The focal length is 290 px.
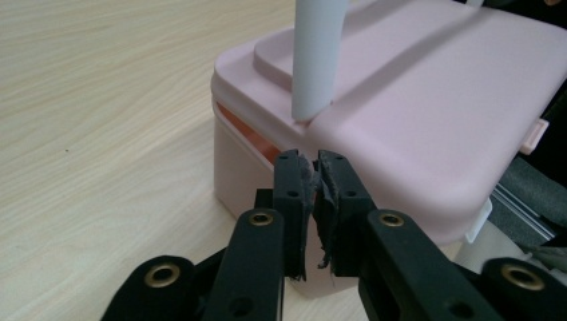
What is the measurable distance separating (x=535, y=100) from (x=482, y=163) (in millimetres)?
71

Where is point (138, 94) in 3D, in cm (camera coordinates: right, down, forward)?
(-16.3, -7.4, 32.4)

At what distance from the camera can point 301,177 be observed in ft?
0.298

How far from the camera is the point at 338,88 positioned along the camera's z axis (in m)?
0.154

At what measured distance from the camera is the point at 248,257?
2.33 inches

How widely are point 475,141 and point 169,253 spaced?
0.769 ft

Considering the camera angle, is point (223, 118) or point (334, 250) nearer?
point (334, 250)

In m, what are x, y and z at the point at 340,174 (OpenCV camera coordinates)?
(0.018, 0.004, 0.091)

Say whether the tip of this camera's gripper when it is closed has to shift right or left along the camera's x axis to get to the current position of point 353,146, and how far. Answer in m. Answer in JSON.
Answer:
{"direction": "right", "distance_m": 0.021}

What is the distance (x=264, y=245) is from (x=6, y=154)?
312mm

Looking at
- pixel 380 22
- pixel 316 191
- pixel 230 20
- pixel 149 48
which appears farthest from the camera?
pixel 230 20

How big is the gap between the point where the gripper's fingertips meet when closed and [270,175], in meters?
0.065

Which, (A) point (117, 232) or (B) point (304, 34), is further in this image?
(A) point (117, 232)

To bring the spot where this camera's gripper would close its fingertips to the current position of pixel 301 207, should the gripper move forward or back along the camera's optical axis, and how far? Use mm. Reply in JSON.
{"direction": "back", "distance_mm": 35}

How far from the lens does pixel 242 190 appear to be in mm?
220

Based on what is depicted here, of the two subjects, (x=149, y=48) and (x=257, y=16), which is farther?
(x=257, y=16)

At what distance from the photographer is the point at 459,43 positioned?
0.637 ft

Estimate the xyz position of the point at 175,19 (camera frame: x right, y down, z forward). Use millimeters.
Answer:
(-152, -199, 408)

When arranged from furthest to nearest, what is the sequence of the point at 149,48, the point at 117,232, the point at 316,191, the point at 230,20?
the point at 230,20 → the point at 149,48 → the point at 117,232 → the point at 316,191

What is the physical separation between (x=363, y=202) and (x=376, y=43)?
143mm

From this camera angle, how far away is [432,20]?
212mm

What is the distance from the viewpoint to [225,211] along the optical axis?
0.275m

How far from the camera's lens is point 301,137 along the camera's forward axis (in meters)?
0.147

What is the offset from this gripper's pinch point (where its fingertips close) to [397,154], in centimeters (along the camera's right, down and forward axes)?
(4.2, -1.0, 1.7)

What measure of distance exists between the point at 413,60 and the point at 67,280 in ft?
0.953

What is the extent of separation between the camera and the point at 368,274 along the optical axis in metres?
0.075

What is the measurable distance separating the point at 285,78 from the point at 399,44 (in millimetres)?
82
